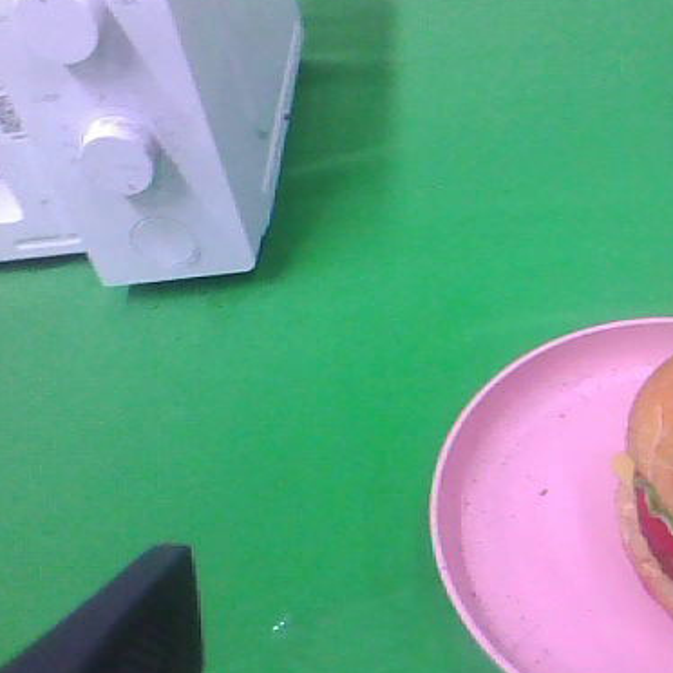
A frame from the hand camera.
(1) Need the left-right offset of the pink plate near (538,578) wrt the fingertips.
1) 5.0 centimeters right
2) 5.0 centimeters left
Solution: 1) 5.0 centimeters right
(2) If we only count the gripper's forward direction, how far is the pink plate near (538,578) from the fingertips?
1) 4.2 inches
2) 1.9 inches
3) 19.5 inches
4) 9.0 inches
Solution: 4) 9.0 inches
